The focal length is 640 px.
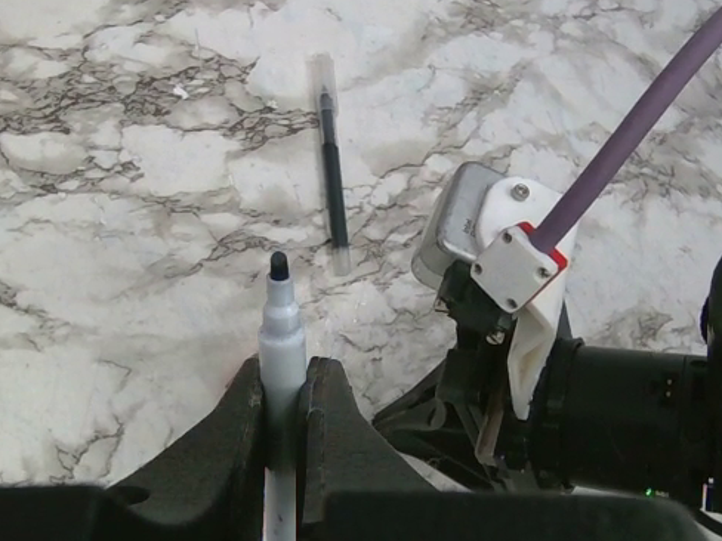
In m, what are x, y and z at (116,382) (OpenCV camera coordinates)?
(-0.117, 0.053, 0.297)

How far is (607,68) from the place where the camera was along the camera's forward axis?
556mm

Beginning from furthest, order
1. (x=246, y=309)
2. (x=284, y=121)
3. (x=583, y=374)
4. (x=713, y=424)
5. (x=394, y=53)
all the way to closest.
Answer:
1. (x=394, y=53)
2. (x=284, y=121)
3. (x=246, y=309)
4. (x=583, y=374)
5. (x=713, y=424)

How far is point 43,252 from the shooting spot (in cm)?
29.7

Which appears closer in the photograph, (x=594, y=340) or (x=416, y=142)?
(x=416, y=142)

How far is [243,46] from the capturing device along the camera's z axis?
15.21 inches

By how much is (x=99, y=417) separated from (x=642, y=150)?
470mm

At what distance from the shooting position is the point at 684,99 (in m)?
0.60

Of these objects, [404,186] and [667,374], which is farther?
[404,186]

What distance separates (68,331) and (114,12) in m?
0.18

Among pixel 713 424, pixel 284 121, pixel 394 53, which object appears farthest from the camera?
pixel 394 53

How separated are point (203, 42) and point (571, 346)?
0.878ft

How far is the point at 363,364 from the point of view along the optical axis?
363 millimetres

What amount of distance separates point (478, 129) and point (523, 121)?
46 millimetres

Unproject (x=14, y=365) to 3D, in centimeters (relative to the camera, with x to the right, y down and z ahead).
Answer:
(-15.7, 4.3, 27.7)

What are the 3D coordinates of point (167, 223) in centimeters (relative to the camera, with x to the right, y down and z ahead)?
(-10.1, -2.4, 33.1)

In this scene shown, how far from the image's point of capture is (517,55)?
1.657ft

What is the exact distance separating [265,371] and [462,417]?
13.9 centimetres

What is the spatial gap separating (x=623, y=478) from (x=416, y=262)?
110mm

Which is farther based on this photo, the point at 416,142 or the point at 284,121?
the point at 416,142

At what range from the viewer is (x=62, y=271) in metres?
0.30

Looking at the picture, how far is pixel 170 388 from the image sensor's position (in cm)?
30.8

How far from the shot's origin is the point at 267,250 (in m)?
0.35
